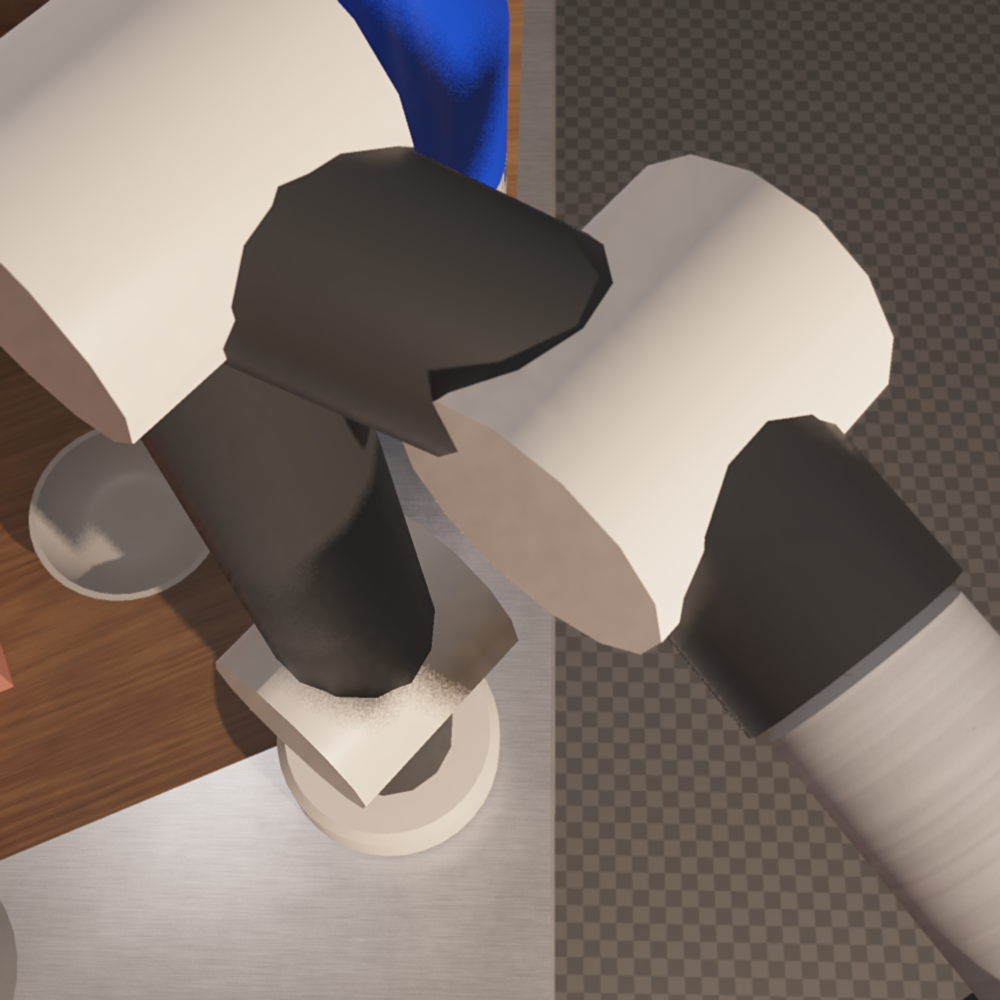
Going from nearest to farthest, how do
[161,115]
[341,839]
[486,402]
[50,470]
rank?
[161,115]
[486,402]
[341,839]
[50,470]

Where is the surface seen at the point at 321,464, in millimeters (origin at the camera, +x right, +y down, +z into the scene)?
(-44, -9, 345)

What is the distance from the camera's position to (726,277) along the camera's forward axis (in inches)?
11.00

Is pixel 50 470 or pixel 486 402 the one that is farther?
pixel 50 470

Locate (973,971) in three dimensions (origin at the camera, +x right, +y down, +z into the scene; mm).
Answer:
(93, 92, 274)

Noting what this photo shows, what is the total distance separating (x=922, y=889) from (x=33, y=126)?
21.8cm

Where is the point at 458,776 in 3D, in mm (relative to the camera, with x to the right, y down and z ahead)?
(-18, 118, 599)

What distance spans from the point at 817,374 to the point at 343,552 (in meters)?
0.151

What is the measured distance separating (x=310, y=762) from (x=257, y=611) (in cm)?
11.6

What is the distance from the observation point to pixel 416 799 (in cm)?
59.5

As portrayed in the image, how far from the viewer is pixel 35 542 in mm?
654

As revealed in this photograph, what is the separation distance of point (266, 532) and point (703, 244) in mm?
141

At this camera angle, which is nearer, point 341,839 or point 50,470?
point 341,839

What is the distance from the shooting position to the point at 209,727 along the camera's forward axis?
0.642m

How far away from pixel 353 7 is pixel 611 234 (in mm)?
222

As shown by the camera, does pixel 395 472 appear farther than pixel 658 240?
Yes

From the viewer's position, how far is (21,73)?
0.250 metres

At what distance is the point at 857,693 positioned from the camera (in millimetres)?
271

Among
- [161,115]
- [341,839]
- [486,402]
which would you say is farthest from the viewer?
[341,839]

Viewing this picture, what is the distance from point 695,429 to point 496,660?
0.245 meters

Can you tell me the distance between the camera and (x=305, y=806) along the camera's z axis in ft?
1.956

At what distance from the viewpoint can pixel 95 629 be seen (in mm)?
660

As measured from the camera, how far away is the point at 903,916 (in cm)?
133.2
